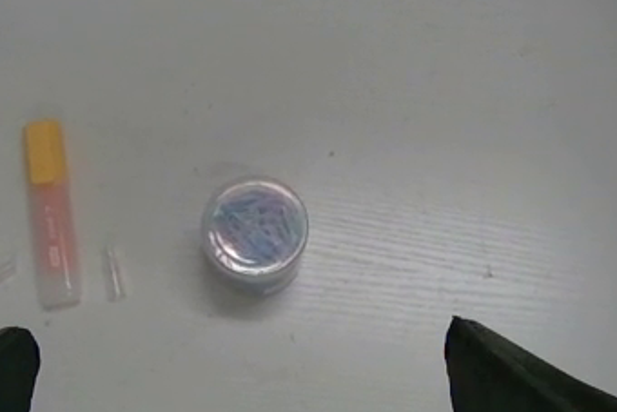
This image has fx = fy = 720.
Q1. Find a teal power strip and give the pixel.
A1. I can't see the teal power strip here.

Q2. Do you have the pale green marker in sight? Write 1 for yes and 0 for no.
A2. 0

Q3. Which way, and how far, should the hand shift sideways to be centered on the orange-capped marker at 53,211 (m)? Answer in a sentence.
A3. I need to move sideways to line up with the orange-capped marker at 53,211, and the move is 0.121 m left.

